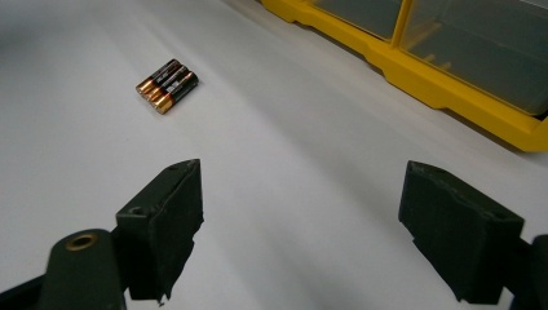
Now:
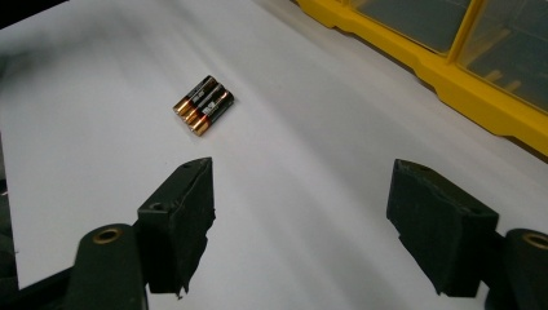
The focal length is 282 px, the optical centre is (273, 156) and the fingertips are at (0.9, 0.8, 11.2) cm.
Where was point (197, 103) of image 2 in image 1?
[160, 83]
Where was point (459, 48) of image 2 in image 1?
[400, 34]
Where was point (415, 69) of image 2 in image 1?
[365, 54]
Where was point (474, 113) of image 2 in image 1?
[417, 90]
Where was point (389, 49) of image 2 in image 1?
[342, 38]
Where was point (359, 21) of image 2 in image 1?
[316, 14]
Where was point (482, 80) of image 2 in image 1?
[422, 61]
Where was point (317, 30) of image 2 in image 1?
[278, 24]
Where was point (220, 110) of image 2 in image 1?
[184, 89]
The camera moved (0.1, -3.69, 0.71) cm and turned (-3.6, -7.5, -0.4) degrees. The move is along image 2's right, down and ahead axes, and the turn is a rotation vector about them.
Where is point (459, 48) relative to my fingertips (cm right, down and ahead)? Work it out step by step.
Match in image 1: (400, 34)
Lens distortion: small
Corrected for the turn = (400, 34) rotated by (3.6, 7.5, 0.4) degrees = (454, 3)
Disparity in y = 3 − 48 = -45 px
Pixels from centre = 3 − 156 = -153 px
Depth = (focal length × move down − pixels from centre × move ahead) ÷ disparity = (282 × (-3.69) − (-153) × 0.71) ÷ (-45) = (-1040.58 − (-108.63)) ÷ (-45) = -931.95 ÷ (-45) = 20.7 cm
Right of the camera ≈ 13.9 cm
Down from the camera ≈ -8.0 cm
Offset = (right, down, depth) − fingertips = (13.9, -8.0, 20.7) − (0.9, 0.8, 11.2) = (13.0, -8.8, 9.5) cm
If I closed now, would that point be between the fingertips? no
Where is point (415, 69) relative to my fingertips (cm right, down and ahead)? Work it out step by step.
Match in image 1: (365, 54)
Lens distortion: small
Corrected for the turn = (365, 54) rotated by (3.6, 7.5, 0.4) degrees = (412, 28)
Disparity in y = 28 − 69 = -41 px
Pixels from centre = 28 − 156 = -128 px
Depth = (focal length × move down − pixels from centre × move ahead) ÷ disparity = (282 × (-3.69) − (-128) × 0.71) ÷ (-41) = (-1040.58 − (-90.88)) ÷ (-41) = -949.7 ÷ (-41) = 23.2 cm
Right of the camera ≈ 11.9 cm
Down from the camera ≈ -7.2 cm
Offset = (right, down, depth) − fingertips = (11.9, -7.2, 23.2) − (0.9, 0.8, 11.2) = (11.0, -8.0, 12.0) cm
If I closed now, would that point be between the fingertips? no
